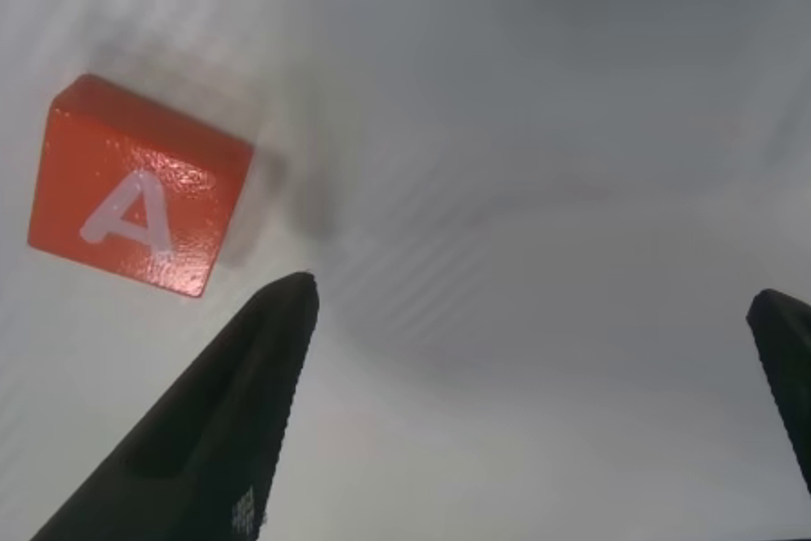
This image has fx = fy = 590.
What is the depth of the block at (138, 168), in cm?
10.6
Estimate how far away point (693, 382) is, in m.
0.181
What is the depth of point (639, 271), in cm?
15.0
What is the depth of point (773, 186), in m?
0.140
